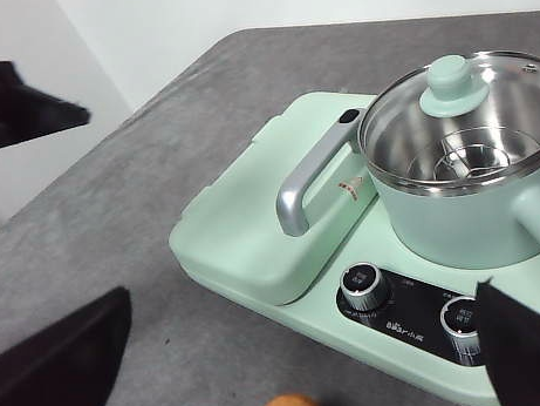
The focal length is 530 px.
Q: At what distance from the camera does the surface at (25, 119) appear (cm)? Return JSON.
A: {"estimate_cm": 33.9}
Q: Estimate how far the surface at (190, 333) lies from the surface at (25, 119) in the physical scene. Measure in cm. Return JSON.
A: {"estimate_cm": 28.9}
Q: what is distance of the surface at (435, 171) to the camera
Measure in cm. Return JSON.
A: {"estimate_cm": 39.8}
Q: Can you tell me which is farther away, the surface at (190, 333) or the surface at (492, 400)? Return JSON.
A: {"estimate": "surface at (190, 333)"}
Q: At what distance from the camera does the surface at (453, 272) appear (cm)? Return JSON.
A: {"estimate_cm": 39.9}
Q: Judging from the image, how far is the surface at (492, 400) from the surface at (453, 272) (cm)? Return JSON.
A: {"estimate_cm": 9.9}
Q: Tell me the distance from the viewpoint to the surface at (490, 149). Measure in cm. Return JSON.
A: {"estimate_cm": 37.0}
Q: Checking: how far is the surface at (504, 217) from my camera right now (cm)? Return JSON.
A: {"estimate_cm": 34.8}
